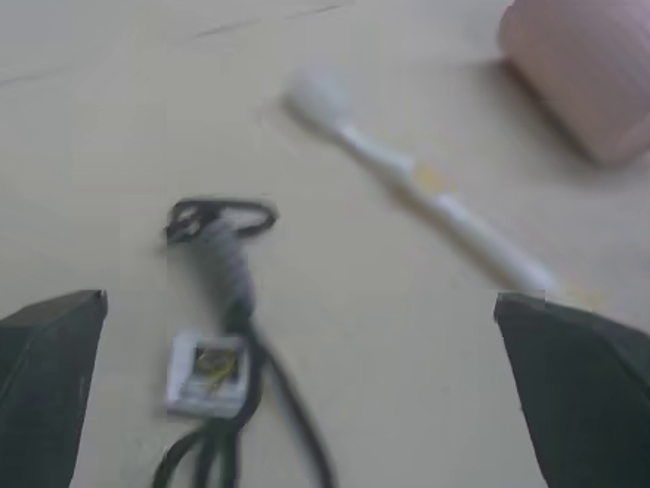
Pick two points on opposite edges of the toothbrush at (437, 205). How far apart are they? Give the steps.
Real size ≈ 15.4 cm
Opposite edges: (296, 79), (536, 294)
Size in the image = √((536 − 296)² + (294 − 79)²) = 322 px
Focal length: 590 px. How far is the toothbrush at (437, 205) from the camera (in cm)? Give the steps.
Depth = focal length × real size ÷ size in the image = 590 × 15.4 ÷ 322 = 28.2 cm
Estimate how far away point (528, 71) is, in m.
0.32
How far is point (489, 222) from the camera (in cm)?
26.9
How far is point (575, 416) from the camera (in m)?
0.08
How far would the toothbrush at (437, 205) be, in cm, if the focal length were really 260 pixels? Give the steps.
Depth = focal length × real size ÷ size in the image = 260 × 15.4 ÷ 322 = 12.4 cm
